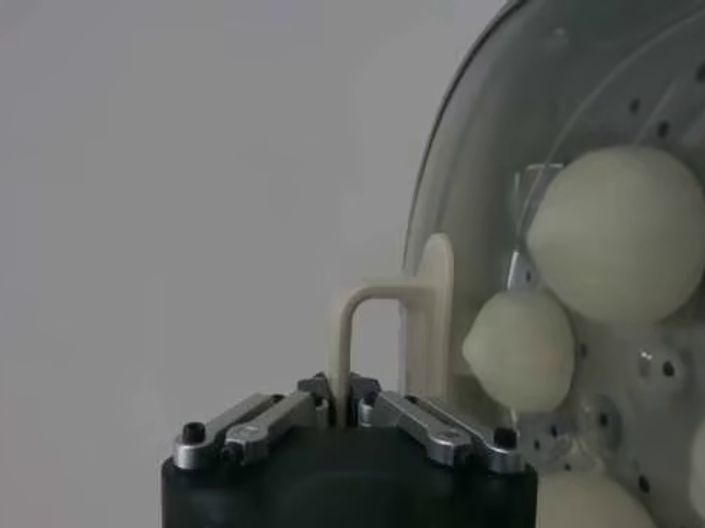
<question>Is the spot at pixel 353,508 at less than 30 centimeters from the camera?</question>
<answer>yes</answer>
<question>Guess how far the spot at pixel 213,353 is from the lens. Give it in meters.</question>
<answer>roughly 0.491 meters</answer>
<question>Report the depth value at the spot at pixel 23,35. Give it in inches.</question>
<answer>roughly 16.8 inches</answer>
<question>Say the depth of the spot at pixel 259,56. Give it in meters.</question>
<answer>roughly 0.462 meters</answer>
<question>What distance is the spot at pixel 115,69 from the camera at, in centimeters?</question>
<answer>roughly 44.4 centimeters</answer>
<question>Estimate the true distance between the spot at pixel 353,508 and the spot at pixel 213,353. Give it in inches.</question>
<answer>roughly 15.4 inches</answer>
